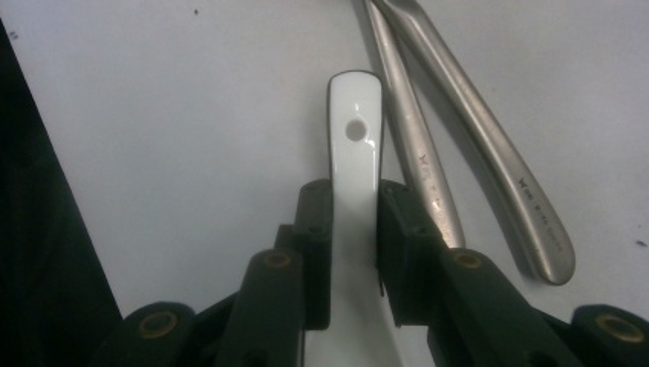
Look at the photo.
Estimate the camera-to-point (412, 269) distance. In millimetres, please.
Roughly 70 mm.
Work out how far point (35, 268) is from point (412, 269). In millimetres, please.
Roughly 128 mm.
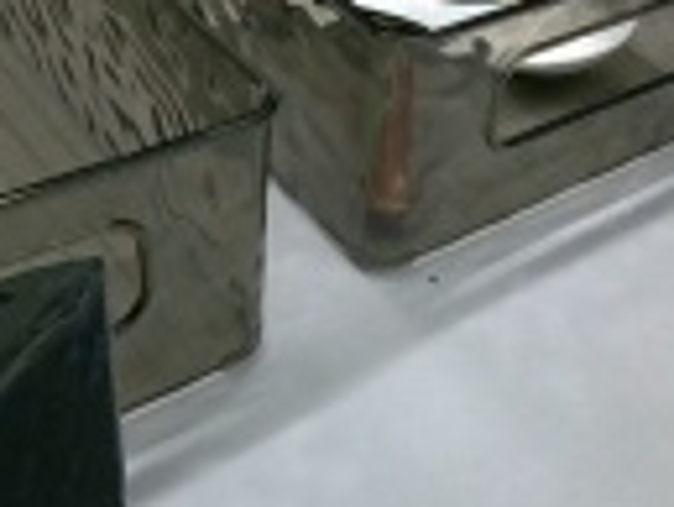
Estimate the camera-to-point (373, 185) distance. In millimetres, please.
Roughly 293 mm.
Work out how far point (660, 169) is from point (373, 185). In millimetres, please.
Roughly 111 mm.
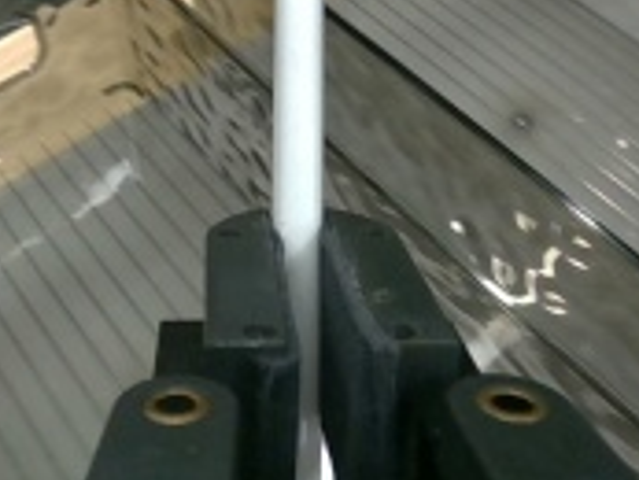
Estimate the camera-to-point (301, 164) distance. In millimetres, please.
Roughly 99 mm.
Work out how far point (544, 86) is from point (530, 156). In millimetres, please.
Roughly 40 mm.
